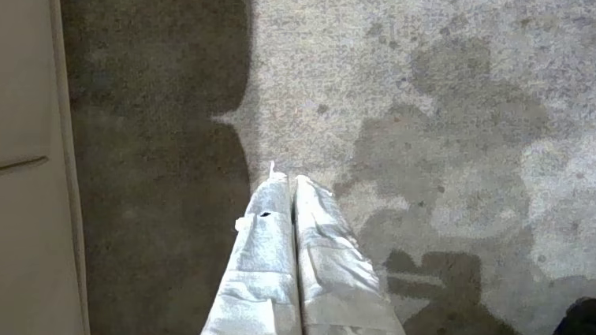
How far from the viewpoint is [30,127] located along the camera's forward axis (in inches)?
11.06

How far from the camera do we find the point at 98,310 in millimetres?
503

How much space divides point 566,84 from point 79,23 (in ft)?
1.500

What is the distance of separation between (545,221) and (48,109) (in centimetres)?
46.0

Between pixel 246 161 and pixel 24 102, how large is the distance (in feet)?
0.821

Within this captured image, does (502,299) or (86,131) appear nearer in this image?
(86,131)

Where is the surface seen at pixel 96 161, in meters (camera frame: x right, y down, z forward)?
(-0.199, -0.006, 0.487)

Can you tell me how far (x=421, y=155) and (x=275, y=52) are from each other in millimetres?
170

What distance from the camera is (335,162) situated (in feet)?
1.659

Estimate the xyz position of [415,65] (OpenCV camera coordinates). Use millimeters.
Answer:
(107, -93, 501)

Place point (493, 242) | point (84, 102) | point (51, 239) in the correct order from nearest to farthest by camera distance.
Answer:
point (51, 239) < point (84, 102) < point (493, 242)

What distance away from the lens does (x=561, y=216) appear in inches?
20.64

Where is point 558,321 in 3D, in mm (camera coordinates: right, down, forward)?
(263, 158, 536)

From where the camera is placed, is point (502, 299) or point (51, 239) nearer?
point (51, 239)

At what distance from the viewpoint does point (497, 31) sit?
502 mm

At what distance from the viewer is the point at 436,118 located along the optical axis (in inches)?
19.97

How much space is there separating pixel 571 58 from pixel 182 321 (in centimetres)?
44.9

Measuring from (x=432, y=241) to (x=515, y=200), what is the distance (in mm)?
88

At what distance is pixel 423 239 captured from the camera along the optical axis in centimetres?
51.9

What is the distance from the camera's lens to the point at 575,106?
51.4 centimetres

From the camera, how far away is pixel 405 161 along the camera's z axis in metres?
0.510

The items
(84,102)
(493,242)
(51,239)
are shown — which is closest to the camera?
(51,239)

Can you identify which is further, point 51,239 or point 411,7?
point 411,7
